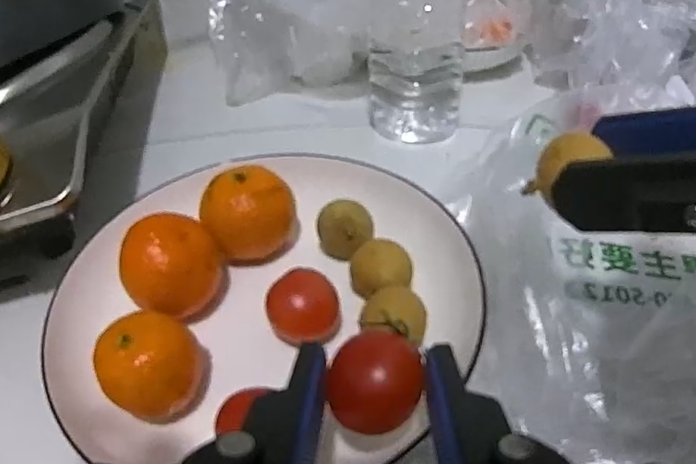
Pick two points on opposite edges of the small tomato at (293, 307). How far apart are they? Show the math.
Actual span ≈ 2.8 cm
Endpoints: (266, 312), (340, 300)
Span in pixels = √((340 − 266)² + (312 − 300)²) = 75 px
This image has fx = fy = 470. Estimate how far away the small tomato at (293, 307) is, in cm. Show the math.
Distance = focal length × actual span / span in pixels = 470 × 2.8 / 75 = 17.5 cm
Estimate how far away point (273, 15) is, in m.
0.316
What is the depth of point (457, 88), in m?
0.299
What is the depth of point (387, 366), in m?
0.111
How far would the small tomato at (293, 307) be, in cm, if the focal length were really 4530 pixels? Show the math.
Distance = focal length × actual span / span in pixels = 4530 × 2.8 / 75 = 169.1 cm
